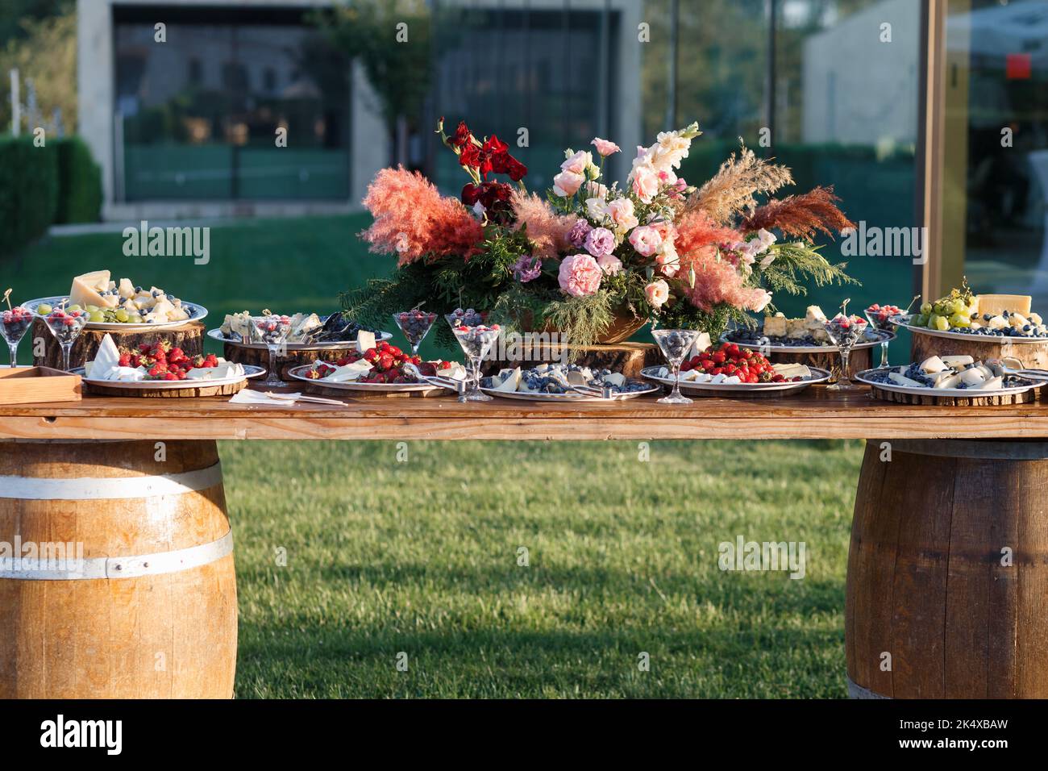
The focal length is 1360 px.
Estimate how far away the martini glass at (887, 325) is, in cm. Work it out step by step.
Opposite edges: (899, 307), (879, 366)
True size ≈ 17.9 cm
Apparent size = √((899 - 879)² + (366 - 307)²) = 62 px
Distance = focal length · true size / apparent size = 1360 · 17.9 / 62 = 392.6 cm
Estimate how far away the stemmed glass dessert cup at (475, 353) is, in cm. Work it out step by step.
Opposite edges: (471, 309), (484, 401)
True size ≈ 22.6 cm
Apparent size = √((484 - 471)² + (401 - 309)²) = 93 px
Distance = focal length · true size / apparent size = 1360 · 22.6 / 93 = 330.5 cm
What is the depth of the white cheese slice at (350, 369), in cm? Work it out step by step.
Opposite edges: (322, 381), (372, 365)
True size ≈ 13.2 cm
Apparent size = √((372 - 322)² + (381 - 365)²) = 52 px
Distance = focal length · true size / apparent size = 1360 · 13.2 / 52 = 345.2 cm
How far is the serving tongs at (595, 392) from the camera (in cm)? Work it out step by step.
Opposite edges: (574, 392), (618, 394)
True size ≈ 10.9 cm
Apparent size = √((618 - 574)² + (394 - 392)²) = 44 px
Distance = focal length · true size / apparent size = 1360 · 10.9 / 44 = 336.9 cm
